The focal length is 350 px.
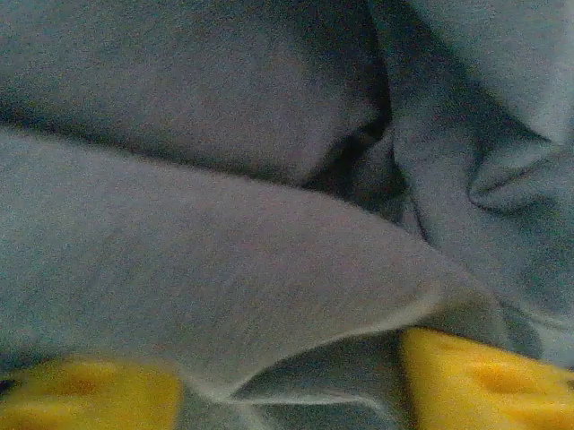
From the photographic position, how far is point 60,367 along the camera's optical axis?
0.068 metres

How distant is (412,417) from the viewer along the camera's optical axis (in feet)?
0.276

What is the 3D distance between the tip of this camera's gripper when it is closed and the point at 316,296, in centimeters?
2.6

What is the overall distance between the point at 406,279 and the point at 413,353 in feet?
0.060

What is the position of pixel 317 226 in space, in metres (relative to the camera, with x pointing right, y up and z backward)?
(0.006, -0.003, -0.079)

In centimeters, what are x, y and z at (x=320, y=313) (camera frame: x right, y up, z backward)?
(0.6, -2.2, -7.4)

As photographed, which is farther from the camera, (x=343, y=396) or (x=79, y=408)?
(x=343, y=396)

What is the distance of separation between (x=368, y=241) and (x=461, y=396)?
0.035 meters

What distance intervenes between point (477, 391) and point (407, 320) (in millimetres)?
23

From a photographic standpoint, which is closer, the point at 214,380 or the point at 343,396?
the point at 214,380

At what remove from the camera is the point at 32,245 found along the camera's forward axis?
0.176ft

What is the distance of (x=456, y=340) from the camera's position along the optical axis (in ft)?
0.263

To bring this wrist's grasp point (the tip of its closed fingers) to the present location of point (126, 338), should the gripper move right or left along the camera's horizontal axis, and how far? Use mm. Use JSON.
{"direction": "left", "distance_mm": 27}

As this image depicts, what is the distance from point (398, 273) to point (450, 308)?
0.058 ft

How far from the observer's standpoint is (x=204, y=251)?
0.061 m

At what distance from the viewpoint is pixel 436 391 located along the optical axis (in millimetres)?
70

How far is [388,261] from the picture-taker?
81 mm

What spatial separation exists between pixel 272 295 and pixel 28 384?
1.88 inches

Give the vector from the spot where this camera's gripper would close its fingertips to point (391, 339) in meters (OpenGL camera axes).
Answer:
(0.027, 0.001, 0.000)

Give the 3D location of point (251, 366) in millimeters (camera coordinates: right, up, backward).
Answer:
(-7, -28, -64)

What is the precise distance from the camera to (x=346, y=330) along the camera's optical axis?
0.251 feet

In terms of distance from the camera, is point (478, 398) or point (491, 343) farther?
point (491, 343)

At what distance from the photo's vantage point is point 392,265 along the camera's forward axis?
80 millimetres

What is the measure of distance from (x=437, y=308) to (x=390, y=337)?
0.017 m
